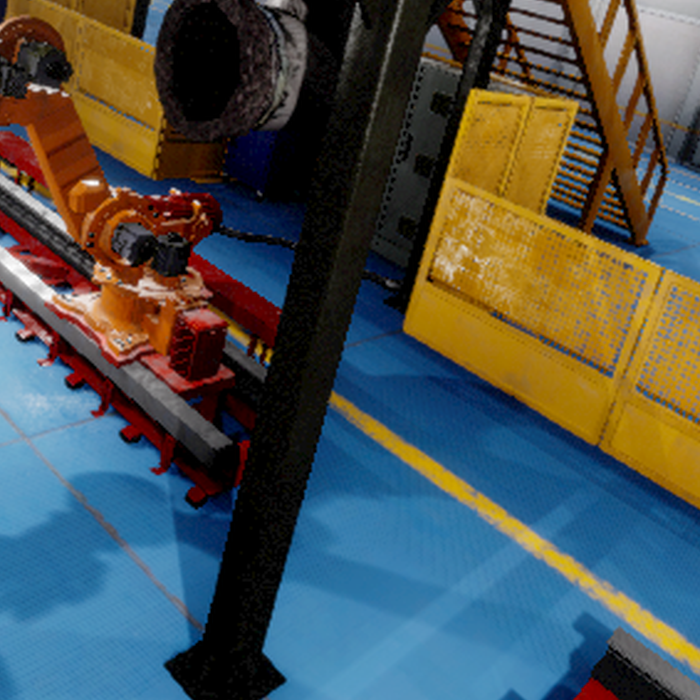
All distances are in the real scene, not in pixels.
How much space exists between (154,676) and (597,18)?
24233mm

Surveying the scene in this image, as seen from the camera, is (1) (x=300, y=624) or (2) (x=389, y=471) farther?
(2) (x=389, y=471)

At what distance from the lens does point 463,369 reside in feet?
22.5

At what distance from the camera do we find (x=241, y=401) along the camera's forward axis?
523 cm

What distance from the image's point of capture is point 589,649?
4.35 m

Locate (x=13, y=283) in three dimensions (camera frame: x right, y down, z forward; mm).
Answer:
(-2315, -512, 5637)

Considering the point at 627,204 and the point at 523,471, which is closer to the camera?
the point at 523,471

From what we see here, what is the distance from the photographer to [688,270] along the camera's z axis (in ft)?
38.0

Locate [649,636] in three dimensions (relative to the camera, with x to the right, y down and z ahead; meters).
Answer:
(1.63, 1.49, 4.54)

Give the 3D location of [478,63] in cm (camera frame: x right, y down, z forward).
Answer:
(114, -254, 657)

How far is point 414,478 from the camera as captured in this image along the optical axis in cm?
530

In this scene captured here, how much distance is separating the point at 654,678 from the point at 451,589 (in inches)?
43.8

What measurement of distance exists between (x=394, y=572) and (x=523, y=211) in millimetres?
3047

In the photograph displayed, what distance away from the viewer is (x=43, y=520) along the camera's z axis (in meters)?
4.26

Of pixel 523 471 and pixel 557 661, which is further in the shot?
pixel 523 471

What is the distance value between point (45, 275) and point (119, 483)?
2.48m

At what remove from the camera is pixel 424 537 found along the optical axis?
15.8 feet

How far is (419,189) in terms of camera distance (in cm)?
834

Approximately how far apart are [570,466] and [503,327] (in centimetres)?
126

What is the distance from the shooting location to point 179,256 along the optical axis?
4.94 metres

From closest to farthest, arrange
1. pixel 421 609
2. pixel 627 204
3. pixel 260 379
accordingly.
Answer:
pixel 421 609
pixel 260 379
pixel 627 204

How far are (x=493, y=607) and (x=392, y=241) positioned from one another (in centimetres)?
499

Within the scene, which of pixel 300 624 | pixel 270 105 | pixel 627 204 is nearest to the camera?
pixel 270 105
